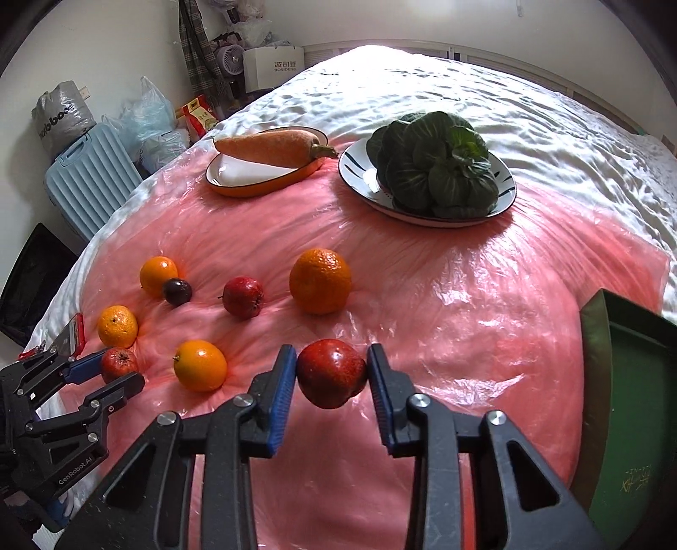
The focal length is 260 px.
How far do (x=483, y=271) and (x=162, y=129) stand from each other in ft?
5.45

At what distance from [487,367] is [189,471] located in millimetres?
150

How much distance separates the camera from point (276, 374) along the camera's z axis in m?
0.10

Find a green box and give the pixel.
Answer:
(630, 401)

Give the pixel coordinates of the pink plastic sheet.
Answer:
[444, 296]

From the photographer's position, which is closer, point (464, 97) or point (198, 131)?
point (464, 97)

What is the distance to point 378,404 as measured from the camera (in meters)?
0.09

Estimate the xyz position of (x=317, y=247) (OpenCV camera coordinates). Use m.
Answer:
(-0.011, -0.029, 0.209)

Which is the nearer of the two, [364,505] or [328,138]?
[364,505]

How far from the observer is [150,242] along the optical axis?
0.25 metres

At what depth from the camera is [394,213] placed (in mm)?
205

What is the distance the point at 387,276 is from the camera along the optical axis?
0.601 feet

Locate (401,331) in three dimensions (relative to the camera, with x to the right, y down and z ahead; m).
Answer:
(0.043, 0.029, 0.152)

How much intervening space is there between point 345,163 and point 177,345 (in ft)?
0.80

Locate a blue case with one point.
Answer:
(88, 181)

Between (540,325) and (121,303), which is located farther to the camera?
(121,303)

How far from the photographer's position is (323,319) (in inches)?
7.05

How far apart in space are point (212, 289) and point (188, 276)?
3.8 cm

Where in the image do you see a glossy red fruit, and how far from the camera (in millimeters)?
[331,372], 106 millimeters

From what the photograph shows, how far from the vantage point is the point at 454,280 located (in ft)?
0.54

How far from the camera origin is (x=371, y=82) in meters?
0.51
